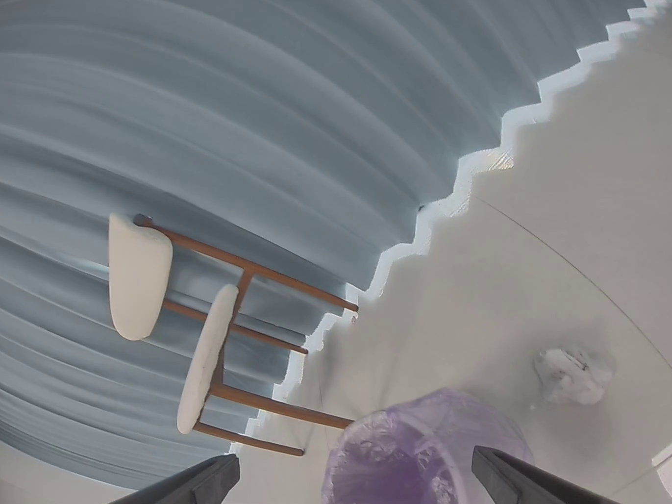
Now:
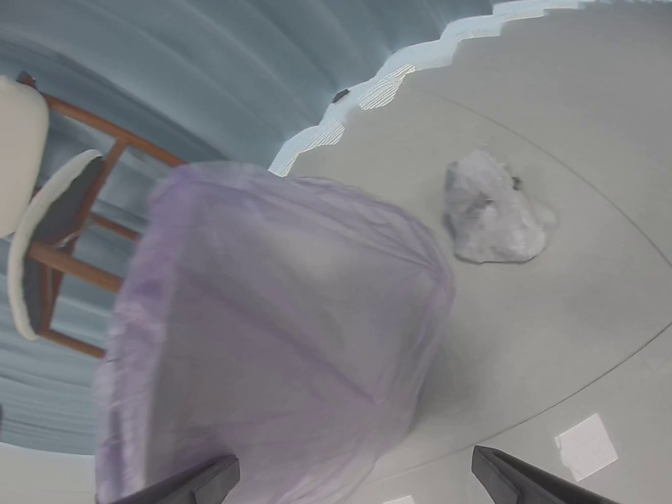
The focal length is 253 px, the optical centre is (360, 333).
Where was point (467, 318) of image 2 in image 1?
[549, 443]
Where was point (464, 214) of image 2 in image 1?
[549, 376]
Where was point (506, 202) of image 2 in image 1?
[577, 376]
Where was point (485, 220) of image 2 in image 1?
[564, 384]
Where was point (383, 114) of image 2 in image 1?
[469, 238]
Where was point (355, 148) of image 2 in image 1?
[450, 274]
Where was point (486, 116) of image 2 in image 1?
[561, 254]
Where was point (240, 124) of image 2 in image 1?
[343, 246]
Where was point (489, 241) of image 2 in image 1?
[566, 395]
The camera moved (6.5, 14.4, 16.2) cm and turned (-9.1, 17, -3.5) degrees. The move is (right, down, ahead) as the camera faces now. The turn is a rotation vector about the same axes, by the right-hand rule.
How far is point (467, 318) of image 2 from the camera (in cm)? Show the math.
Match in image 1: (549, 443)
Lens distortion: too large to triangulate
Depth ≈ 25.7 cm
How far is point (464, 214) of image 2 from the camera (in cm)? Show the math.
Match in image 1: (549, 376)
Lens distortion: too large to triangulate
Depth ≈ 23.4 cm
